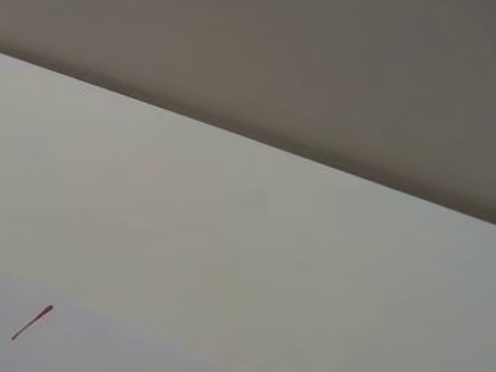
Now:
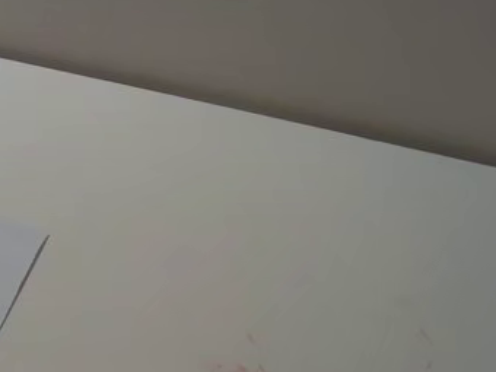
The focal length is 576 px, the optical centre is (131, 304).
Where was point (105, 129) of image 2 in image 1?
[437, 281]
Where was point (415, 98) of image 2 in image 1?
out of view
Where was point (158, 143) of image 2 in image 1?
out of view
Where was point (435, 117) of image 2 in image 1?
out of view
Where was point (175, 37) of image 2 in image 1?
out of view
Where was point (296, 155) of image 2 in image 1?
out of view
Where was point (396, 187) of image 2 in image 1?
out of view
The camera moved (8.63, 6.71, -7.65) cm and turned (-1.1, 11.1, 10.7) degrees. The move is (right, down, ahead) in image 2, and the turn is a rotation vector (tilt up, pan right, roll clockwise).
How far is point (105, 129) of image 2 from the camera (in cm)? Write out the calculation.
Same point in image 1: (437, 281)
Lens distortion: small
Without the rotation = (437, 281) rotated by (1.1, -11.1, -10.7) degrees = (297, 230)
Disparity in x = 297 - 105 = 192 px
Pixels from centre = 297 - 131 = 166 px
Depth = (focal length * move right - pixels from centre * move ahead) / disparity = (576 * 8.63 - 166 * (-7.65)) / 192 = (4970.88 - (-1269.9)) / 192 = 6240.78 / 192 = 32.5 cm
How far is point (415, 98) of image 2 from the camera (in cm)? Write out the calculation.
Same point in image 1: out of view, so can't triangulate
Depth by eye: about 32.0 cm
